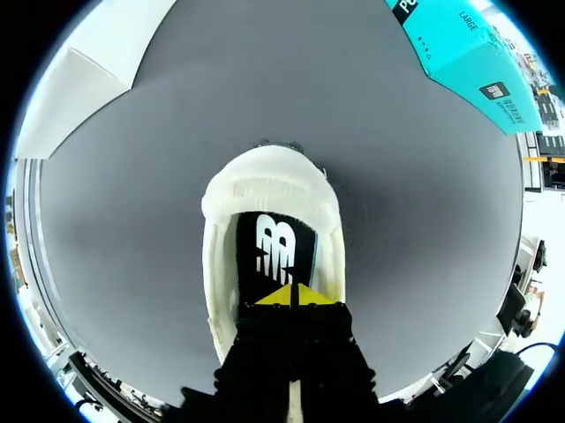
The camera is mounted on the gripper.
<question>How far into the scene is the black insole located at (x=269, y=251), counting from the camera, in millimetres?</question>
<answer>Around 137 mm.</answer>
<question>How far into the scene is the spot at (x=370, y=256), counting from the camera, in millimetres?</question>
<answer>Around 183 mm.</answer>
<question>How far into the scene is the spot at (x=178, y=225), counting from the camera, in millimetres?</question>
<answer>Around 156 mm.</answer>
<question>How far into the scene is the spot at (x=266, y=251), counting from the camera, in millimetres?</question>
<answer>Around 137 mm.</answer>
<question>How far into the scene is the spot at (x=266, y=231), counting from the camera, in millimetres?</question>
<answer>Around 135 mm.</answer>
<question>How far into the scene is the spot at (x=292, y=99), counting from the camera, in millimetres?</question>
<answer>Around 151 mm.</answer>
